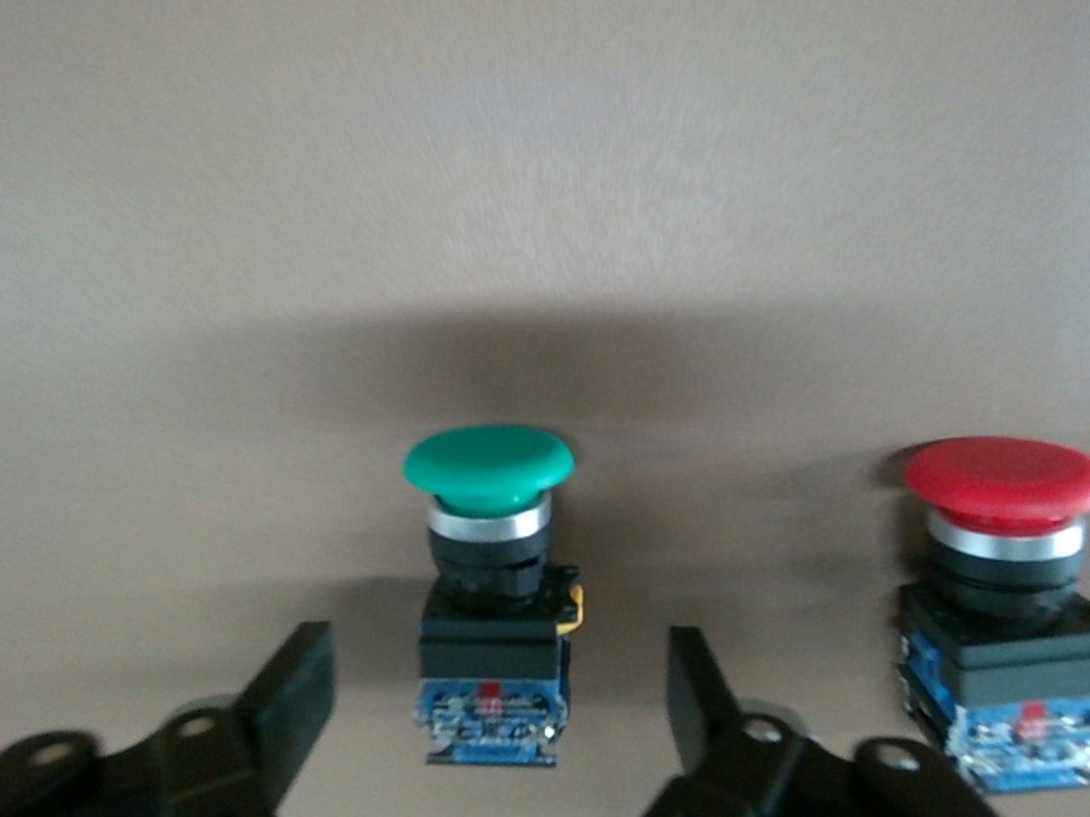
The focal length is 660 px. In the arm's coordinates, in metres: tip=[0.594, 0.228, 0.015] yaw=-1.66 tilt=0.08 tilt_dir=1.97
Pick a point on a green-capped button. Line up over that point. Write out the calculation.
Green-capped button: pixel (491, 571)
Spot straight below the gripper: (505, 650)
Gap right in the image ~ -0.003 m
Gap up in the image ~ 0.024 m
Image right, in the arm's axes = (cos(yaw), sin(yaw)) = (cos(-1.66), sin(-1.66)) = (-0.089, -0.996)
Image up, in the arm's axes = (-sin(yaw), cos(yaw)) = (0.996, -0.089)
Move = gap right * image right + gap up * image up = -0.003 * (-0.089, -0.996) + 0.024 * (0.996, -0.089) = (0.024, 0.001) m
New position = tip + move = (0.594, 0.228) + (0.024, 0.001) = (0.618, 0.229) m
Distance to move = sqrt(0.024**2 + 0.001**2) = 0.024 m
Lined up to begin with (within 0.02 m)? 0.024 >= 0.02, so no
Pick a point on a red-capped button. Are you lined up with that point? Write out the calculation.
Red-capped button: pixel (997, 588)
Spot straight below the gripper: (505, 650)
Gap right in the image ~ 0.111 m
Gap up in the image ~ 0.022 m
Image right, in the arm's axes = (cos(yaw), sin(yaw)) = (cos(-1.66), sin(-1.66)) = (-0.089, -0.996)
Image up, in the arm's axes = (-sin(yaw), cos(yaw)) = (0.996, -0.089)
Move = gap right * image right + gap up * image up = 0.111 * (-0.089, -0.996) + 0.022 * (0.996, -0.089) = (0.012, -0.113) m
New position = tip + move = (0.594, 0.228) + (0.012, -0.113) = (0.606, 0.115) m
Distance to move = sqrt(0.012**2 + (-0.113)**2) = 0.114 m
Lined up (within 0.02 m)? 0.114 >= 0.02, so no
